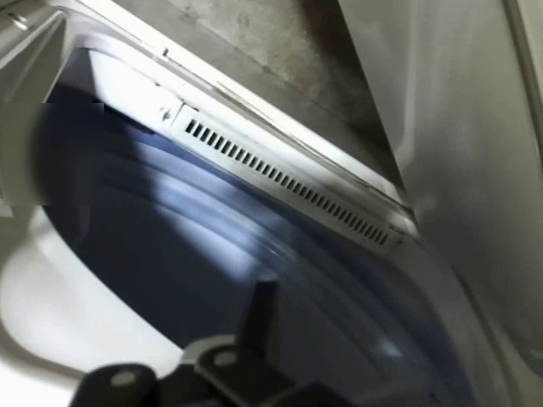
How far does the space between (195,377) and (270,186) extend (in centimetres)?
56.7

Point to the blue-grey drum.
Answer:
(199, 232)

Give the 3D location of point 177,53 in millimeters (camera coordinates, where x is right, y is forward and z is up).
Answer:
(-98, 626, 159)

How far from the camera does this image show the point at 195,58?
0.64 m

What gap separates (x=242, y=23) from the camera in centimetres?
100.8

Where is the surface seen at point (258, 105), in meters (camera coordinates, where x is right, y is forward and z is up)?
(-0.013, 0.666, 0.112)

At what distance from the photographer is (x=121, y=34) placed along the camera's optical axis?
58.4cm

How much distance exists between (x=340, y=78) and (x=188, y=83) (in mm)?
524

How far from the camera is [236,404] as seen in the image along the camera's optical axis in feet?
0.33

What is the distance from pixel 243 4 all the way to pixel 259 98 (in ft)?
1.27

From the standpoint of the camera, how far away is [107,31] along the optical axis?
575mm

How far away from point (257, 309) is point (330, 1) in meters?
0.96

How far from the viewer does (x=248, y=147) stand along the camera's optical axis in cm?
64.8

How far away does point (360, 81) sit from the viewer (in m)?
1.08

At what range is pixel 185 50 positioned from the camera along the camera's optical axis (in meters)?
0.64
